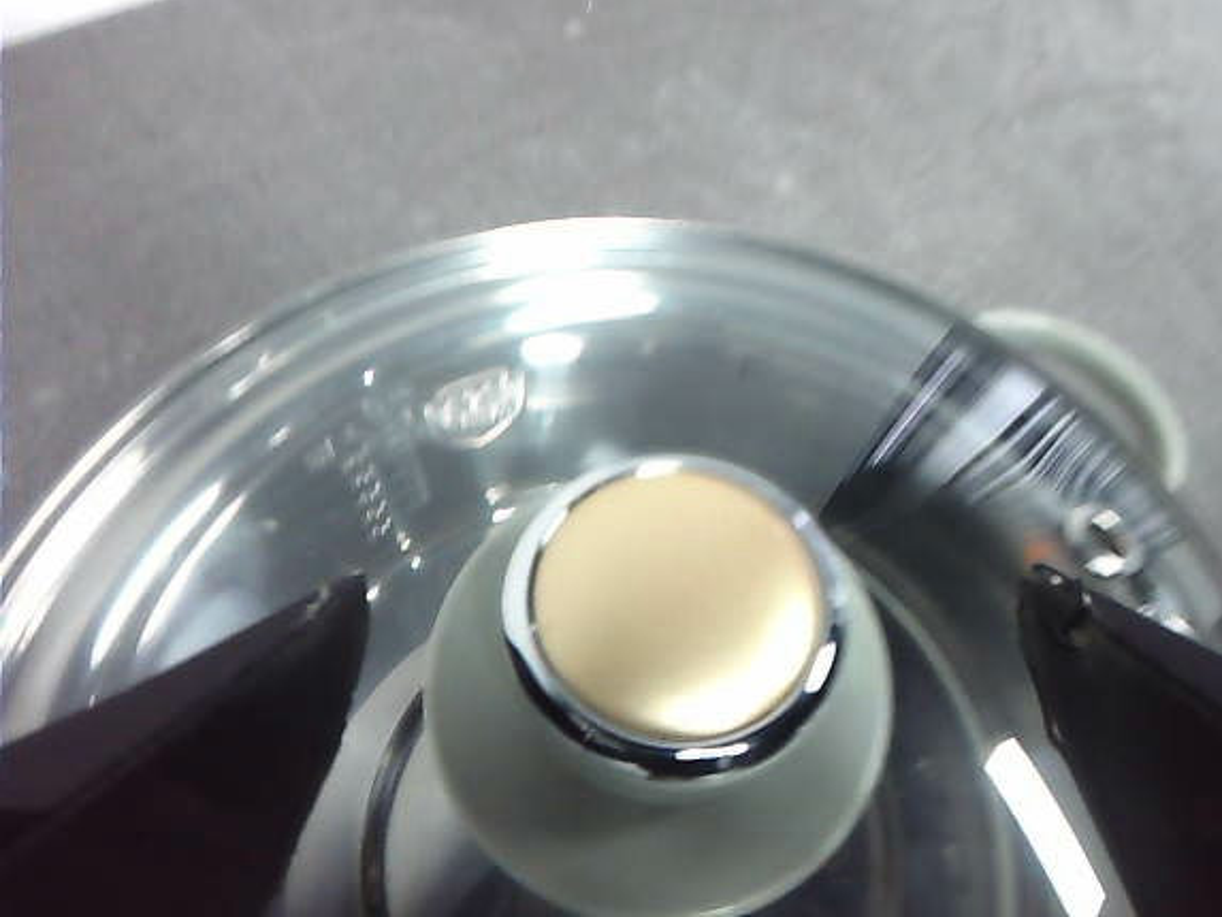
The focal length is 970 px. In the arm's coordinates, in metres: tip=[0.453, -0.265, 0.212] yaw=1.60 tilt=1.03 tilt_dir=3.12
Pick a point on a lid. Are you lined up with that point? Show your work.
Lid: at (367, 427)
Where the gripper would land if lowered straight down: (695, 617)
Offset right in the image ≈ -0.072 m
Offset up in the image ≈ 0.073 m
Image right, in the arm's axes = (cos(yaw), sin(yaw)) = (cos(1.60), sin(1.60)) = (-0.029, 1.000)
Image up, in the arm's axes = (-sin(yaw), cos(yaw)) = (-1.000, -0.029)
Move = offset right × image right + offset up × image up = -0.072 × (-0.029, 1.000) + 0.073 × (-1.000, -0.029) = (-0.071, -0.074) m
Target = tip + move = (0.453, -0.265) + (-0.071, -0.074) = (0.382, -0.339) m
Length of the move = √((-0.071)² + (-0.074)²) = 0.103 m
Lined up (within 0.02 m)? 0.103 ≥ 0.02, so no
